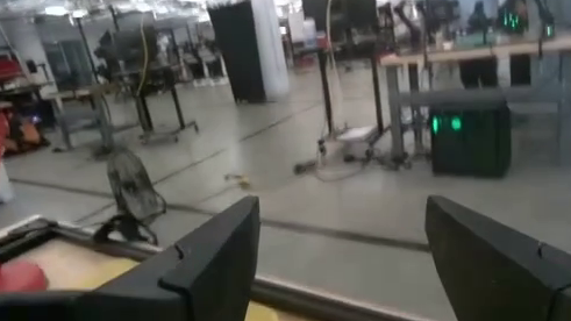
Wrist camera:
Input: Depth estimate for the spot at [379, 134], please.
A: 3.5 metres
B: 5.5 metres
Output: A
Input: Let me know the depth of the spot at [464, 34].
A: 2.5 metres
B: 3.7 metres
Output: A
Input: Need depth of the spot at [413, 301] from the camera.
A: 3.0 metres
B: 1.6 metres
Output: B
Input: How far from the camera would you say the spot at [36, 50] is?
A: 4.8 metres
B: 9.8 metres
Output: A
Input: please estimate depth for the spot at [50, 140]
A: 10.8 metres
B: 21.6 metres
C: 5.4 metres
D: 43.0 metres
Output: C
Input: Would you say the spot at [228, 294] lies more than 0.1 metres from where the camera is?
A: No
B: Yes
Output: A
Input: Would you say the spot at [487, 81] sits under 3.9 metres away from the camera?
A: Yes
B: No
Output: A
